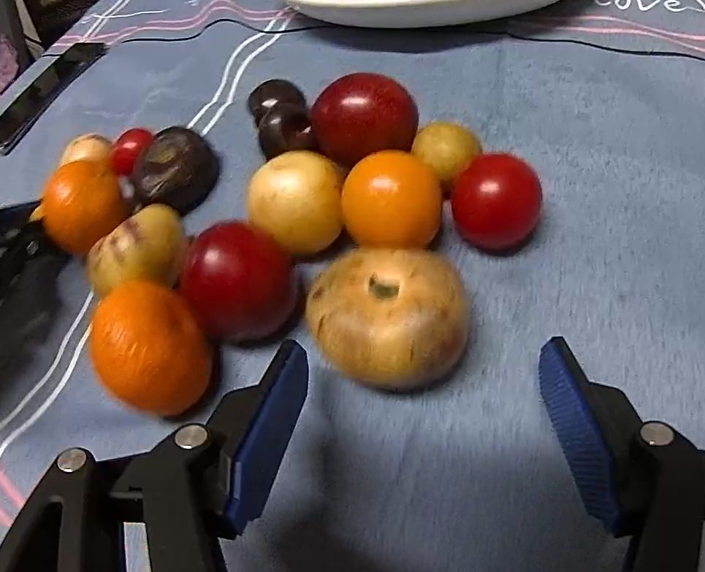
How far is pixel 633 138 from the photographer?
0.156m

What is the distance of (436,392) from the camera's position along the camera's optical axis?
0.130 m

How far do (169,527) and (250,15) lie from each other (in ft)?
1.131

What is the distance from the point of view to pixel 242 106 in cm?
23.4

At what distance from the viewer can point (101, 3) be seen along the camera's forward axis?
1.437 feet

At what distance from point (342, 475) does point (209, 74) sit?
0.257 m

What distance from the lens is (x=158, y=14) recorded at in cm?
37.5

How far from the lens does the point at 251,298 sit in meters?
0.135

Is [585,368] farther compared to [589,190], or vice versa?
[589,190]

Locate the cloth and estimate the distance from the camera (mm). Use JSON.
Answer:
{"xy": [689, 231], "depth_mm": 129}

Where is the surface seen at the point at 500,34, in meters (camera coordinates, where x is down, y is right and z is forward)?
(-0.141, 0.080, 0.214)

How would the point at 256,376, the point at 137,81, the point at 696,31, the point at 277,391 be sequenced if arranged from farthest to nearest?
1. the point at 137,81
2. the point at 696,31
3. the point at 256,376
4. the point at 277,391

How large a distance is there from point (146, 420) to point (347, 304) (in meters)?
0.093

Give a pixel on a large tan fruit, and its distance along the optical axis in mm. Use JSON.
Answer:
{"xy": [389, 315], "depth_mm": 115}

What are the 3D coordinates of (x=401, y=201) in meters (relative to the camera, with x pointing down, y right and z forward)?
(-0.026, 0.015, 0.137)

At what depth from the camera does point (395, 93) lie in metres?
0.157

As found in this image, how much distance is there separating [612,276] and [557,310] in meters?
0.024

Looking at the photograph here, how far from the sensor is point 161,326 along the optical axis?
0.128 m
